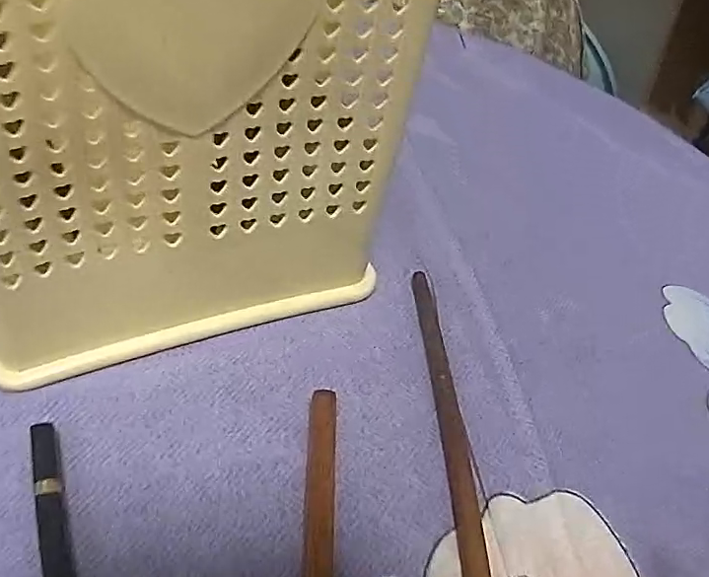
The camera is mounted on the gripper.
I need to know: is the point at <690, 292> over 10 cm from the camera?

Yes

How far away does the point at <232, 279> sit from the point where this was shot, in centimeters? Number only.

17.9

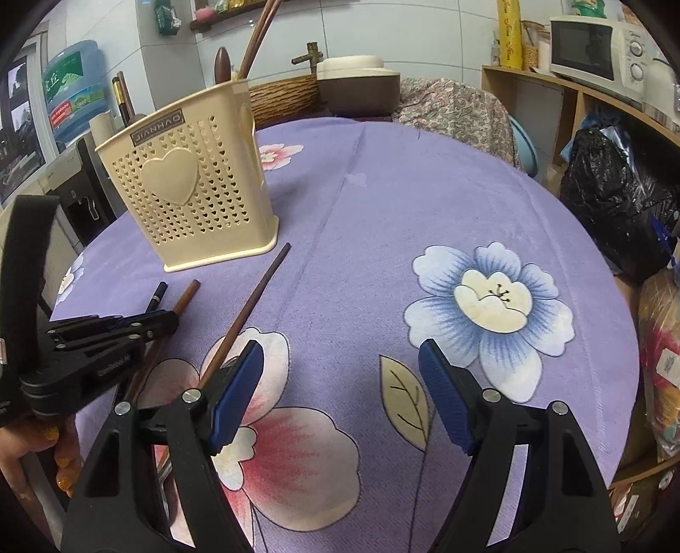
I need to know: is the point at <426, 248> over 40 cm from the camera?

No

How far away does the point at <245, 325> sit from the point where this was shot, in centimeters? Number only.

18.3

